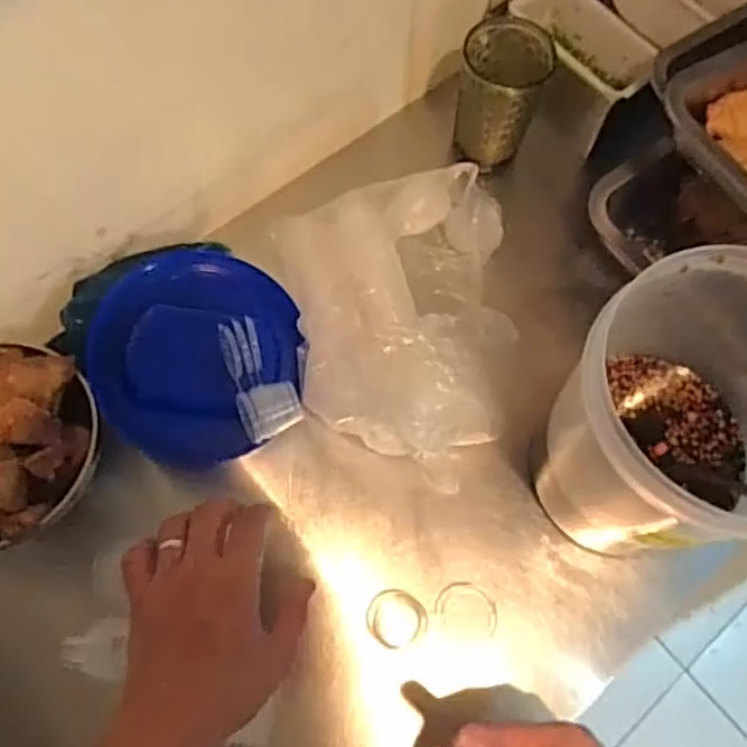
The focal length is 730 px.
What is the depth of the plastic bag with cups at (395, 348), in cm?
59.5
